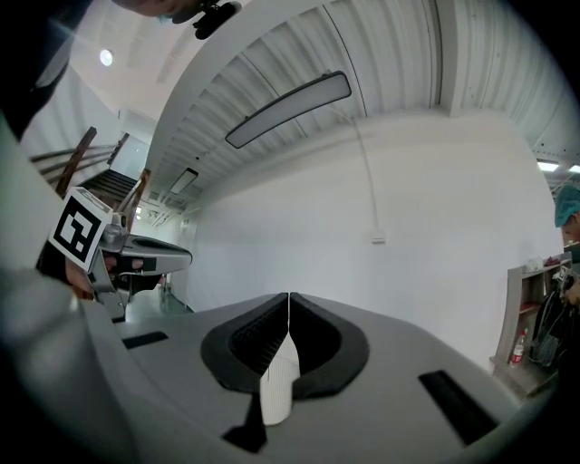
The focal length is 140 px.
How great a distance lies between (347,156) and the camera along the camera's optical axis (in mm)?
1112

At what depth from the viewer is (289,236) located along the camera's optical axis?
4.061 ft

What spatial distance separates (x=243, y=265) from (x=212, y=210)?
1430mm

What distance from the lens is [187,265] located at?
0.180 meters

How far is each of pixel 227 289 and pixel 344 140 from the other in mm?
2127

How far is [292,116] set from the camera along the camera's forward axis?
928 millimetres

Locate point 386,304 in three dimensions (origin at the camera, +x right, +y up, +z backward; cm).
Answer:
(59.8, -47.5, -70.5)

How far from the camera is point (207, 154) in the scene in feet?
5.950

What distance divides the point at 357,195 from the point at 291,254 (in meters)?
0.726

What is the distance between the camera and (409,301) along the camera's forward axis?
0.634 meters

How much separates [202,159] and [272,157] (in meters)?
1.270

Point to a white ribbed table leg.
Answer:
(276,381)

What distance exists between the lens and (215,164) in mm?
2057

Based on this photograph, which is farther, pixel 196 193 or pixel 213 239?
pixel 196 193

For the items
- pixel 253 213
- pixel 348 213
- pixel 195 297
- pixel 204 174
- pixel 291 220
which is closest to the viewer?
pixel 348 213

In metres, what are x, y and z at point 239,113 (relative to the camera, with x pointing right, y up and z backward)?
(-0.577, 1.276, -1.199)

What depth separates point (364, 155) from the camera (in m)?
1.024

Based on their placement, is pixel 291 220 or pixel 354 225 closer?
pixel 354 225
